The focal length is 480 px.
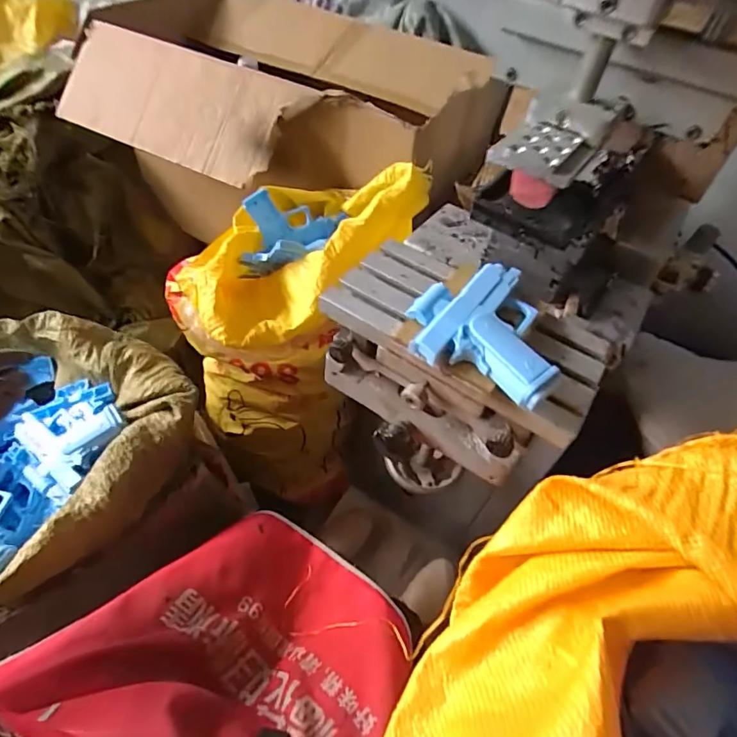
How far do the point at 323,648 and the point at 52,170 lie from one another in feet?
3.58

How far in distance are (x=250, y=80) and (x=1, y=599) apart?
808 mm

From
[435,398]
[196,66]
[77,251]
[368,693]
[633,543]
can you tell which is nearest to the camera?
[633,543]

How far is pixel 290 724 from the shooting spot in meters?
0.45

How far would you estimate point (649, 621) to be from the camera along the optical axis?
0.24 m

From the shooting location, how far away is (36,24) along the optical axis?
4.374 feet

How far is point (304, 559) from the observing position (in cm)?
59.8

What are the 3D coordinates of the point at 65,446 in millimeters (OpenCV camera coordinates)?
(-380, 97, 596)

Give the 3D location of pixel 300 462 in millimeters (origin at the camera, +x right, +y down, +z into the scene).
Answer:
(-141, 194, 983)

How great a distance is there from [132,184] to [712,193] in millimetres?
1230

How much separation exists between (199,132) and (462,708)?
35.21 inches

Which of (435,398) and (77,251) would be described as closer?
(435,398)

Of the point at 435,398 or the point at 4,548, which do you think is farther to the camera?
the point at 4,548

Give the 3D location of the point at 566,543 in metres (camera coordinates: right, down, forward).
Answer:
(0.131, 0.115, 0.314)

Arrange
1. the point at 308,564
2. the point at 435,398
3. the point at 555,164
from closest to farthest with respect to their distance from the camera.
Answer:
the point at 555,164 → the point at 435,398 → the point at 308,564

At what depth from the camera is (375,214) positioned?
0.66 m

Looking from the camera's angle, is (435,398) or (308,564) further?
(308,564)

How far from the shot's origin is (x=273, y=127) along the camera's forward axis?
79.5cm

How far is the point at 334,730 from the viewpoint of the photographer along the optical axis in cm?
45.5

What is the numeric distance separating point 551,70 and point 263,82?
20.85 inches

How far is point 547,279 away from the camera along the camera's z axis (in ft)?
1.76

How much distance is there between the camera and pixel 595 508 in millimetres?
315

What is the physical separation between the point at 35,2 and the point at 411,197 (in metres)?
1.47
